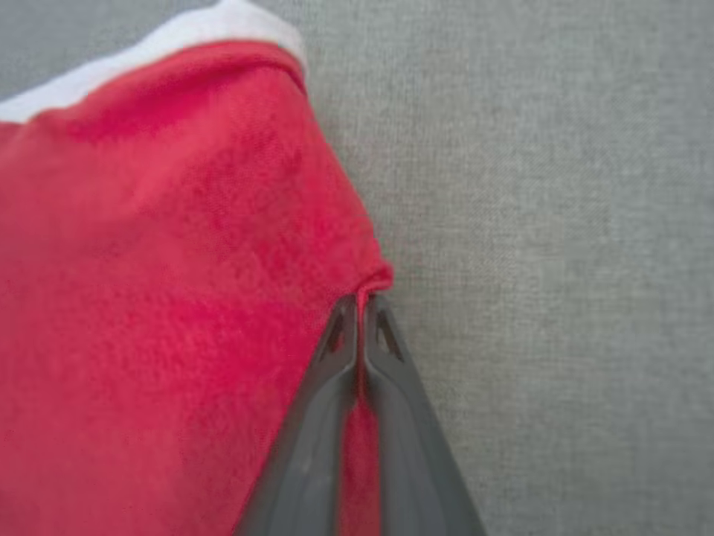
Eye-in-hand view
Measured point to point, the surface at (422, 112) and the surface at (692, 21) are 9.7 centimetres apart.
The surface at (573, 97) is at a depth of 11.1 centimetres.
distance from the surface at (469, 434) to the surface at (666, 490) is roughly 5.2 centimetres
The z-distance from the camera to the surface at (469, 434) is 9.9 centimetres.
Between the surface at (581, 296) and the surface at (422, 112), the one lying at greater depth is the surface at (422, 112).
Measured in 3D, the distance from the surface at (573, 97) to the surface at (555, 216) is 4.1 centimetres.
